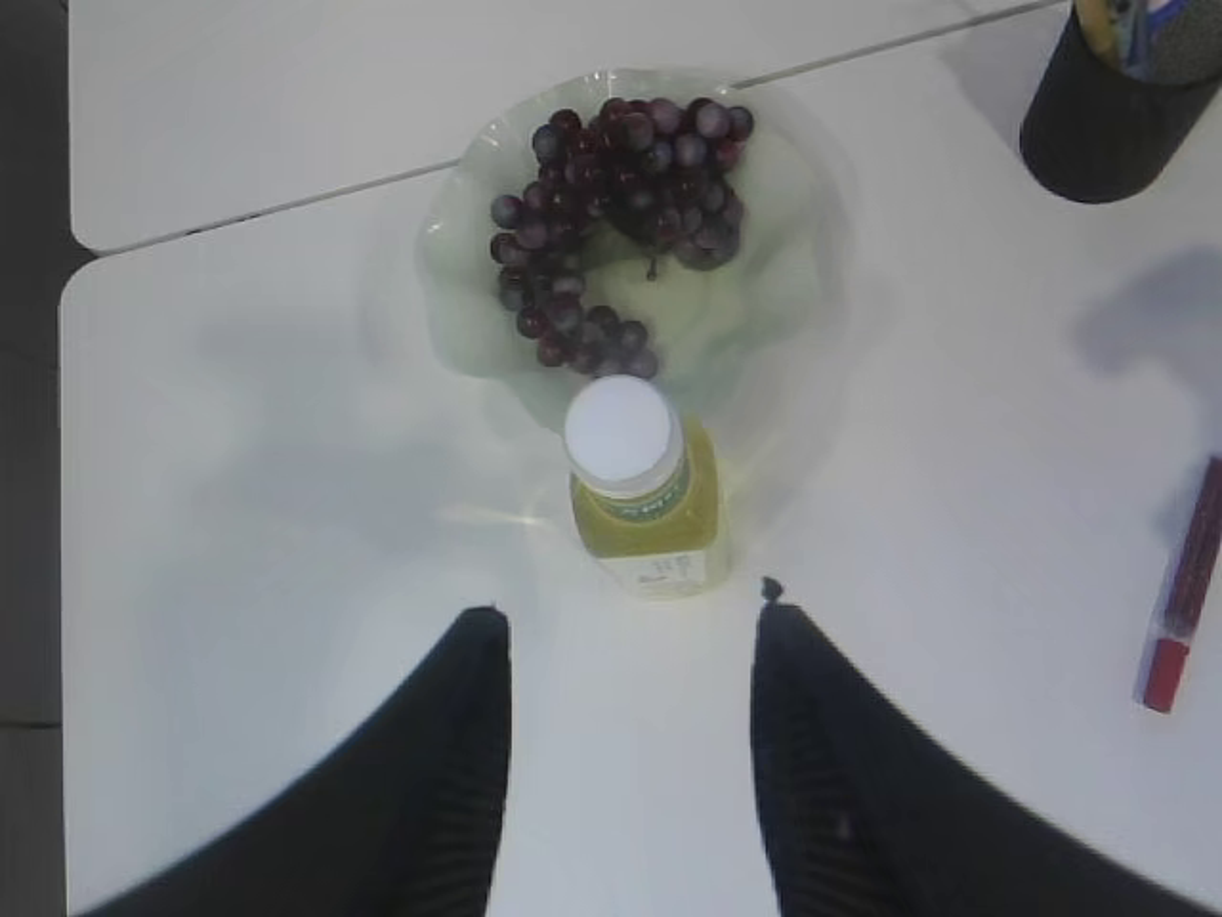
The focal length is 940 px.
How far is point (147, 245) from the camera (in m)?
0.624
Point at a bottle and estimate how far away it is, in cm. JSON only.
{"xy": [646, 495], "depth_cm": 33.1}
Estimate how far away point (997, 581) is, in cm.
47.7
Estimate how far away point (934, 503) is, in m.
0.493
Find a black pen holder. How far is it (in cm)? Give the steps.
Position in the image: (1100, 134)
Edge pixels: (1037, 90), (1175, 149)
Size in the image = √((1175 - 1037)² + (149 - 90)²) = 150 px
True size ≈ 7.6 cm
Depth = focal length × true size / size in the image = 940 × 7.6 / 150 = 47.6 cm
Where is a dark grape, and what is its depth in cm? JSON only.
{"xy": [506, 209], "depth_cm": 52.0}
